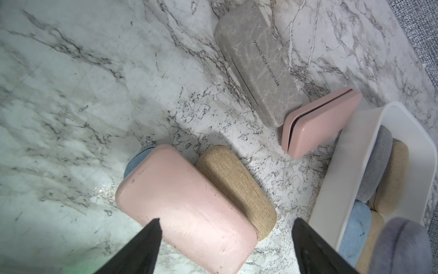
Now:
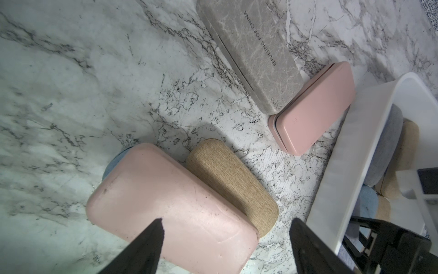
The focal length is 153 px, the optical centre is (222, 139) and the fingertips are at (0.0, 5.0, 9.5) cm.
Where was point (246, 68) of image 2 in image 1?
[253, 87]
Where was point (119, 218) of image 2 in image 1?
[142, 205]
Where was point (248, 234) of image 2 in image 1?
[249, 233]
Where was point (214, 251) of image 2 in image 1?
[218, 245]
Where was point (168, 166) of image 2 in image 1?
[185, 164]
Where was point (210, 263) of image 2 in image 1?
[214, 256]
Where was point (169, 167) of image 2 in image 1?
[186, 165]
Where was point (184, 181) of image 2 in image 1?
[198, 179]
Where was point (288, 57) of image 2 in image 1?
[289, 79]
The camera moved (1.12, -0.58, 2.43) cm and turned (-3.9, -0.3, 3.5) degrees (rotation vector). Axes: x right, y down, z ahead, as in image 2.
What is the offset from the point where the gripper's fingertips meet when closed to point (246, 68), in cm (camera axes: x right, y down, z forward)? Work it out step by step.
Match in image 1: (253, 87)
Lens distortion: small
With the camera's turn undone = (253, 87) rotated by (3.9, 0.3, -3.5) degrees = (251, 73)
Shift in x = 251 - 246 = 5 px, too small to triangulate
Depth by eye ≈ 18.4 cm
Right of the camera ≈ 2.9 cm
Down from the camera ≈ -7.9 cm
From the fingertips = (right, down, depth) - fingertips = (2.9, -7.9, 18.4) - (0.0, 5.0, 9.5) = (2.9, -12.9, 8.9) cm
Between the fingers? no
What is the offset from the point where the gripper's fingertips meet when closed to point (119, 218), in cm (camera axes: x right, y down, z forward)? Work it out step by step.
Match in image 1: (142, 205)
Lens distortion: small
With the camera's turn undone = (142, 205) rotated by (3.9, 0.3, -3.5) degrees = (149, 197)
Shift in x = 149 - 119 = 30 px
Pixels from centre = 149 - 222 = -73 px
Depth = (focal length × move right - pixels from centre × move ahead) / shift = (153 × 1.12 - (-73) × 2.43) / 30 = (171.36 - (-177.39)) / 30 = 348.75 / 30 = 11.6 cm
Right of the camera ≈ -7.9 cm
Down from the camera ≈ 5.6 cm
From the fingertips = (right, down, depth) - fingertips = (-7.9, 5.6, 11.6) - (0.0, 5.0, 9.5) = (-7.9, 0.6, 2.1) cm
Between the fingers? no
